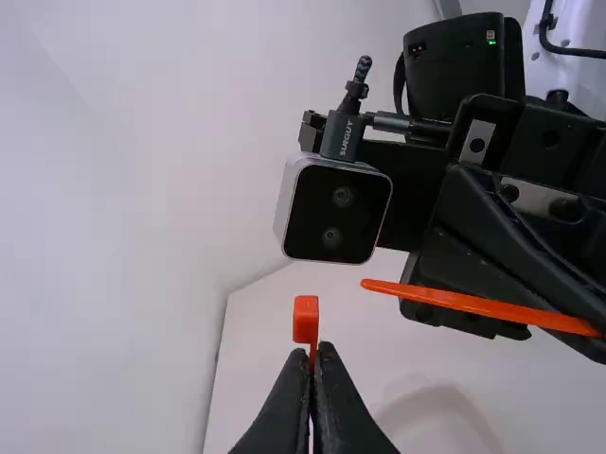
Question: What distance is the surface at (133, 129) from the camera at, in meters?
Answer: 0.83 m

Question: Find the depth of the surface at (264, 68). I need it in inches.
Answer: 33 in

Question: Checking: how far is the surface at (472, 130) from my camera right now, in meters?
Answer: 0.15 m

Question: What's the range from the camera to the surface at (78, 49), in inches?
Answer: 30 in

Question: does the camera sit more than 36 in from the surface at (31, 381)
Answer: no

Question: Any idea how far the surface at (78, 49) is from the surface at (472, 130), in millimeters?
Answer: 877 mm

